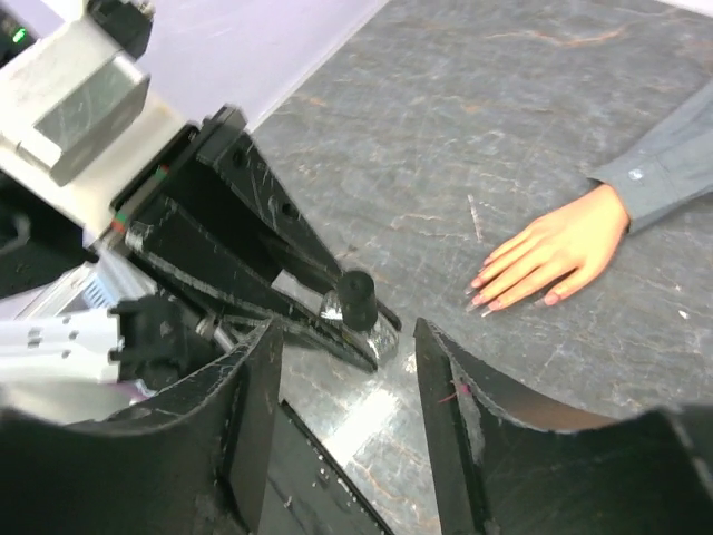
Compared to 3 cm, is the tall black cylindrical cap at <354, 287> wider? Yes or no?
no

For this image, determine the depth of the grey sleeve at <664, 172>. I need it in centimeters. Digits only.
43.1

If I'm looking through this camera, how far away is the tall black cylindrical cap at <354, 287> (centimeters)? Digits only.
16.5

